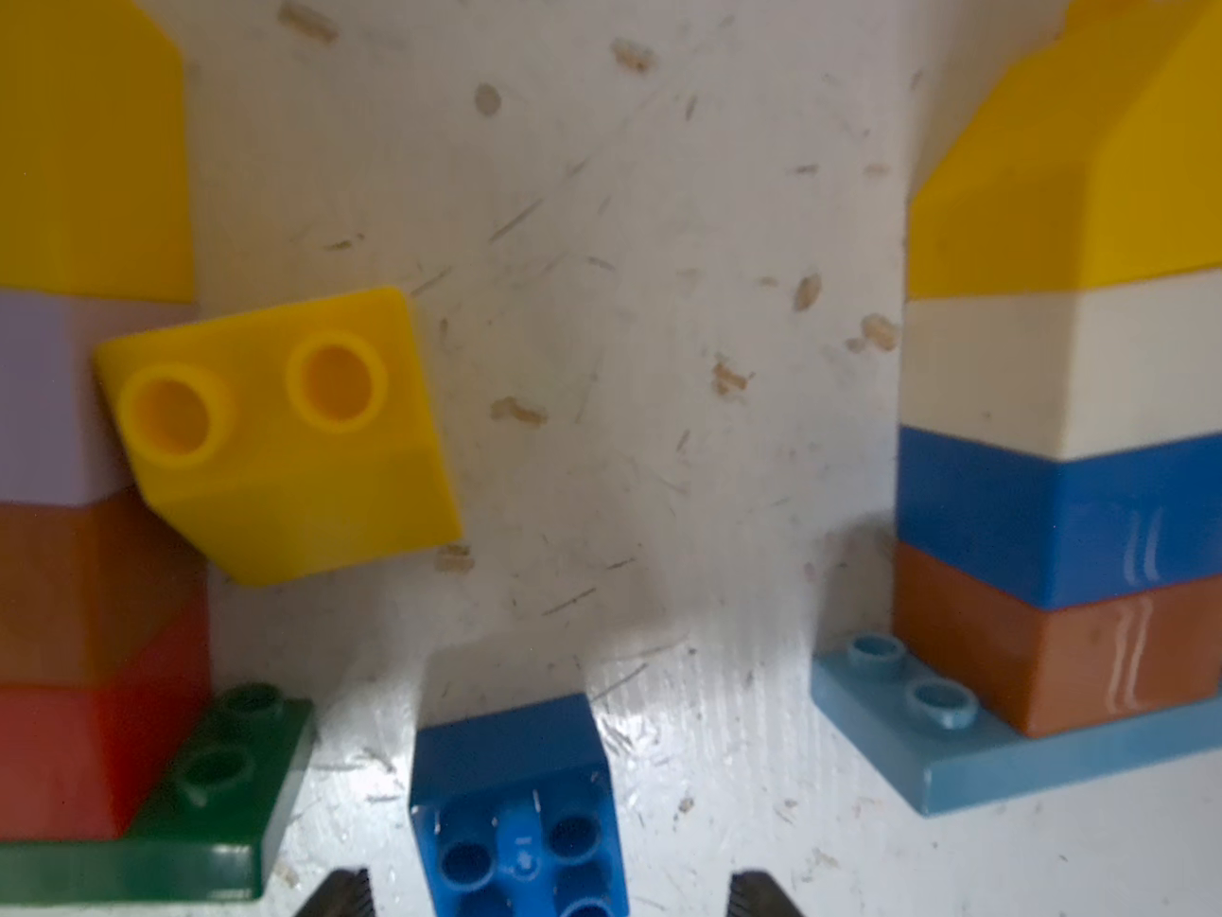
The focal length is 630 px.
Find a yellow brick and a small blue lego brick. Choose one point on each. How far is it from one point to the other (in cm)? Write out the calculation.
Yellow brick: pixel (273, 418), depth: about 6.7 cm
Small blue lego brick: pixel (513, 813), depth: about 8.7 cm
Difference across the image: about 5.3 cm
Depth difference = 8.7 - 6.7 = 2.0 cm
Total distance = sqrt(difference across the image^2 + depth difference^2) = sqrt(5.3^2 + 2.0^2) = 5.7 cm
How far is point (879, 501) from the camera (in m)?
0.11
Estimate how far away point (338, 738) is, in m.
0.11
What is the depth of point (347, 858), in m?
0.12
